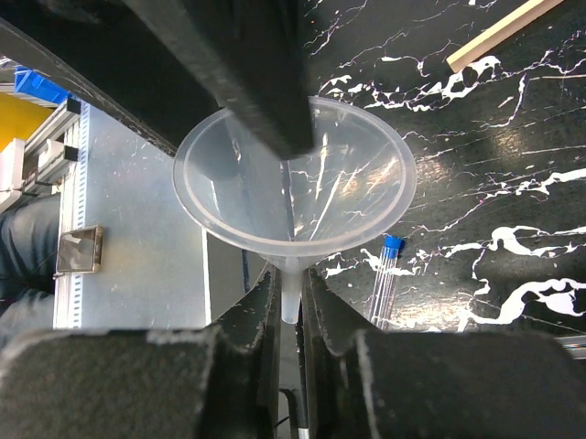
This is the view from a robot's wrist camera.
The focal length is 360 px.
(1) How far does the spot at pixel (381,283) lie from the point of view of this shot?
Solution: Approximately 11.6 inches.
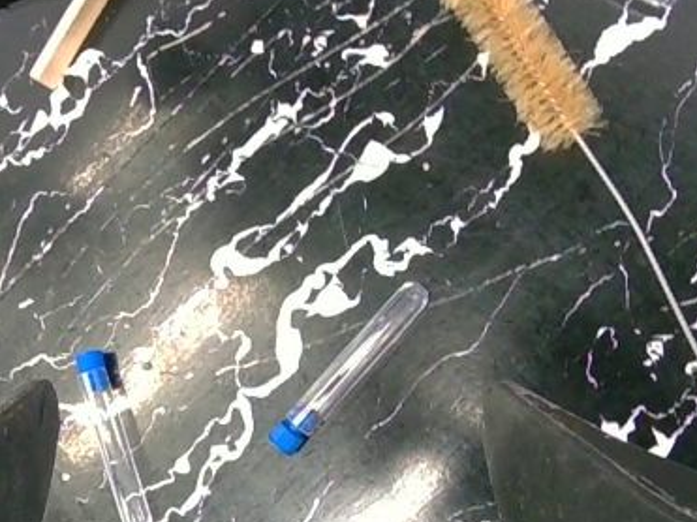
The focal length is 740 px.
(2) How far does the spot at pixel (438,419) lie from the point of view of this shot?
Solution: Approximately 11.6 inches.
